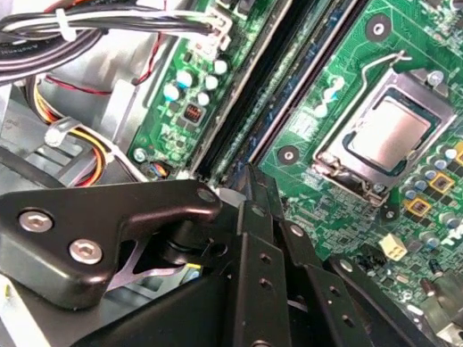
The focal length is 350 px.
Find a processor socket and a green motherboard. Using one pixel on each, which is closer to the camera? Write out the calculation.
Processor socket: pixel (381, 137), depth ≈ 18.7 cm
Green motherboard: pixel (440, 208), depth ≈ 21.3 cm
Comparison: 18.7 < 21.3
Answer: processor socket
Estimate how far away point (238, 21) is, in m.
0.162
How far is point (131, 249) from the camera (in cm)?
10.0
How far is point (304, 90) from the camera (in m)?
0.180
